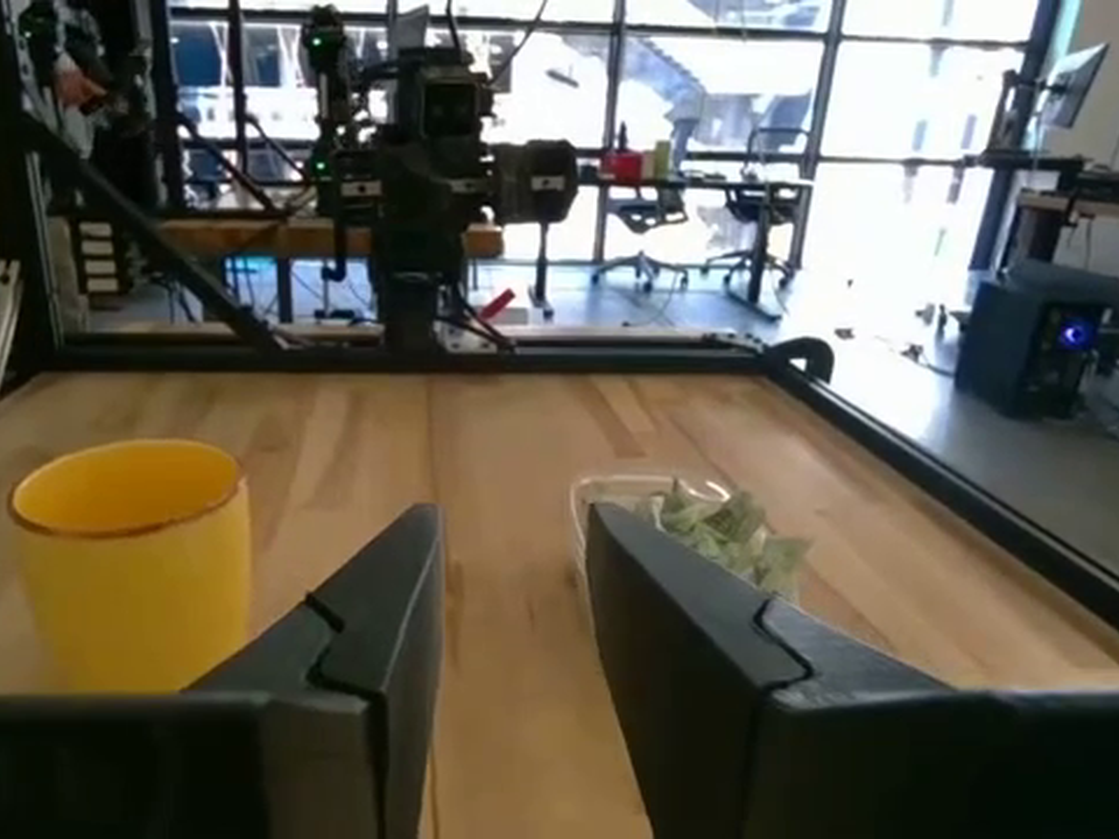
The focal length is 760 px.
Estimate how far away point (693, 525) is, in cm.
38.0
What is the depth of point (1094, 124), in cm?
370.2
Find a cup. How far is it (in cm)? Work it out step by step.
Pixel: (166, 583)
Endpoints: (22, 566), (250, 566)
Span in pixels = 250 - 22 = 228 px
Physical span ≈ 8.1 cm
Distance = focal length · physical span / span in pixels = 760 · 8.1 / 228 = 27.0 cm
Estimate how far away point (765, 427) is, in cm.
64.9
